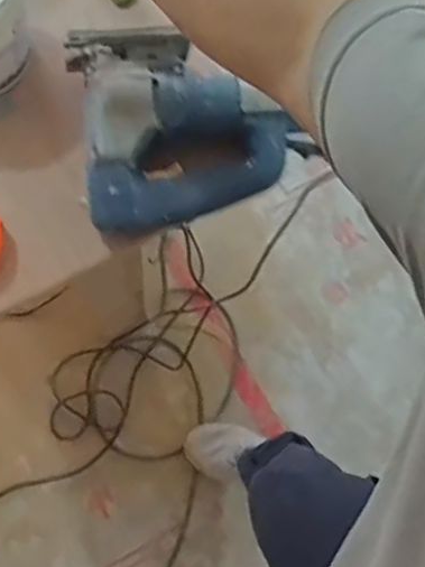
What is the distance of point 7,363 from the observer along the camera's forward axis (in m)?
1.310

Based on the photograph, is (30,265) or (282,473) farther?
(282,473)

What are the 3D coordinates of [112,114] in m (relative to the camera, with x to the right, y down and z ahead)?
(-0.097, -0.164, 0.631)

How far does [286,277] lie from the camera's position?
1.433 metres

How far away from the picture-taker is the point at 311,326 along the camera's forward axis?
142.5 centimetres

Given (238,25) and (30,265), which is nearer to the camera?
(238,25)

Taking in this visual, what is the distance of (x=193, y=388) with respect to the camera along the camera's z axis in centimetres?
138.3

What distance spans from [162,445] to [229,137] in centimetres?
82.9

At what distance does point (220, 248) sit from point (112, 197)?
792mm

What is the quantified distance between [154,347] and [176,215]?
75.9cm

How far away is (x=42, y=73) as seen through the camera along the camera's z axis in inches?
28.41

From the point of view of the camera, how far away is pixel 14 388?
1.314 meters

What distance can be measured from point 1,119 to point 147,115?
182 millimetres

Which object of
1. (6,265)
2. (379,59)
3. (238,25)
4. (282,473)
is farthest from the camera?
(282,473)

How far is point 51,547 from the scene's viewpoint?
4.218ft

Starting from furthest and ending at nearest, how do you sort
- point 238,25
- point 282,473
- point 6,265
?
point 282,473
point 6,265
point 238,25

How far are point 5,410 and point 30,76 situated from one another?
790mm

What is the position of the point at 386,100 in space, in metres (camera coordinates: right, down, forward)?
(0.072, -0.078, 0.287)

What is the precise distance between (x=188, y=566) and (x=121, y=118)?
3.129 feet

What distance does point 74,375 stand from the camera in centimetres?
134.5

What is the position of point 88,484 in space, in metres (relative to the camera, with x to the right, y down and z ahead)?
(-0.244, 0.381, 1.318)

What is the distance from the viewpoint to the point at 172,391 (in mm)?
1375

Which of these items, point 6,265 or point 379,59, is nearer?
point 379,59
